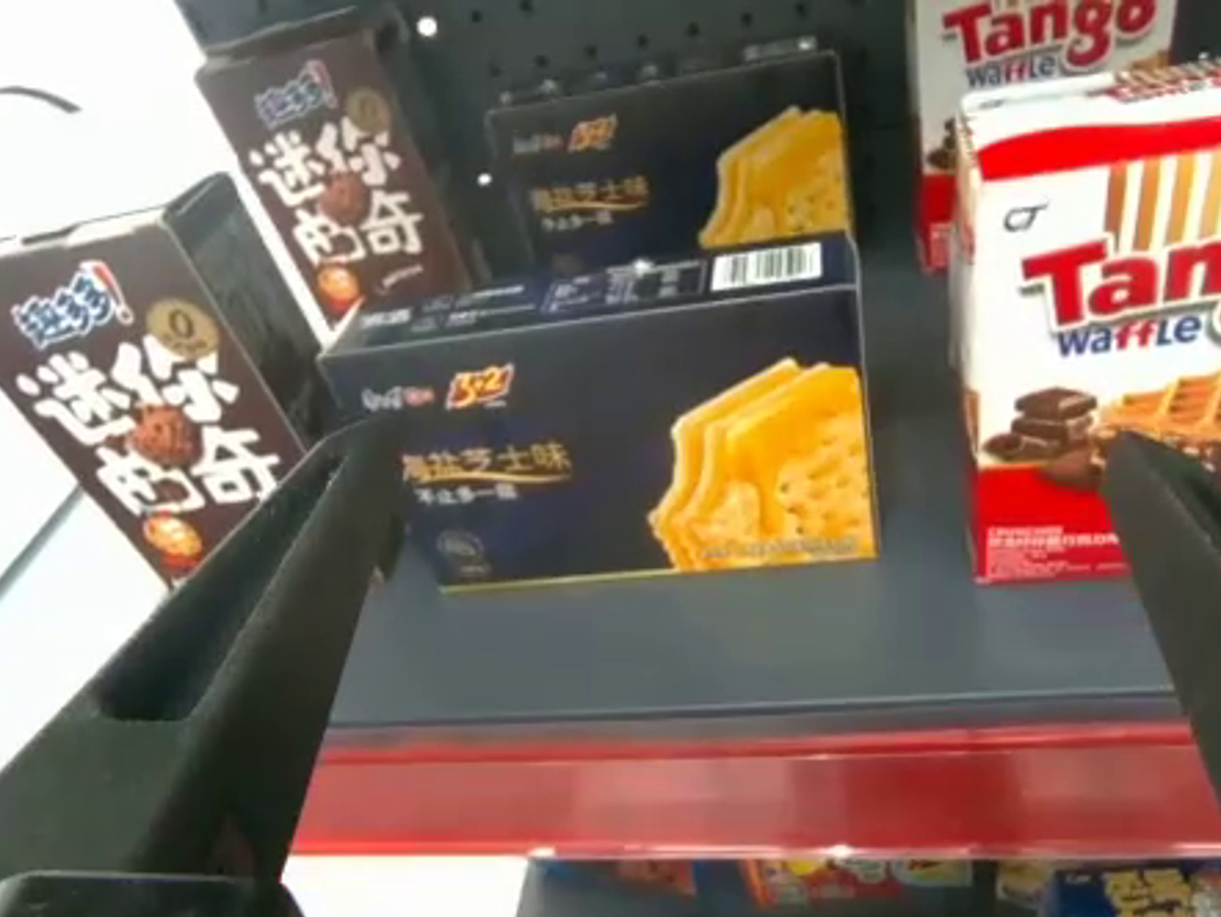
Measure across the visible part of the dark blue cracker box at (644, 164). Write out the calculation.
Real size ≈ 15.6 cm
Endpoints: (506, 186), (844, 134)
Apparent size = √((844 − 506)² + (186 − 134)²) = 342 px
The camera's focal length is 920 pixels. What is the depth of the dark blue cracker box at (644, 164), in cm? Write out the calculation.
Distance from the camera = focal length × real size ÷ apparent size = 920 × 15.6 ÷ 342 = 42.0 cm
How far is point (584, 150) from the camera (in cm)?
41.4
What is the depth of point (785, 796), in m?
0.267
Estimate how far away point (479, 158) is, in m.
0.455
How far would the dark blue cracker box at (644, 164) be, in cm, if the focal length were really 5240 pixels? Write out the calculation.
Distance from the camera = focal length × real size ÷ apparent size = 5240 × 15.6 ÷ 342 = 239.0 cm
